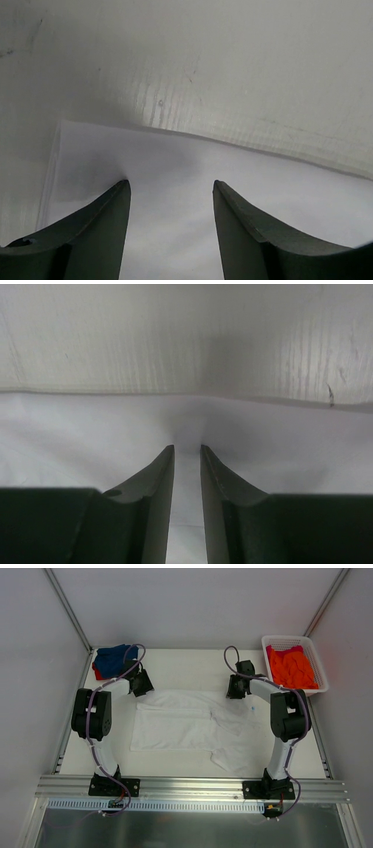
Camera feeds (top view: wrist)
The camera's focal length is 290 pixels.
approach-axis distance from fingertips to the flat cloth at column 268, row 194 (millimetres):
26
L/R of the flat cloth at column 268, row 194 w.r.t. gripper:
right
